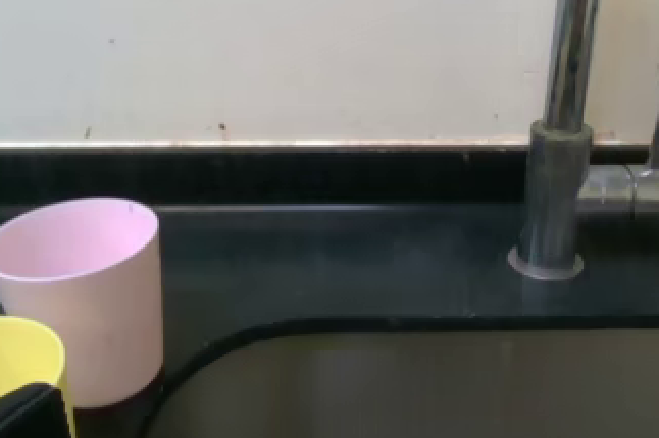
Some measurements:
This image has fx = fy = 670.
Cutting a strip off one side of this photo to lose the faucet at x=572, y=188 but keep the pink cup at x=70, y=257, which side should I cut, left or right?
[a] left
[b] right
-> b
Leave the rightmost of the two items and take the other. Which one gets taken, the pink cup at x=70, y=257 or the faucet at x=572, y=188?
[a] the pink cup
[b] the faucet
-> a
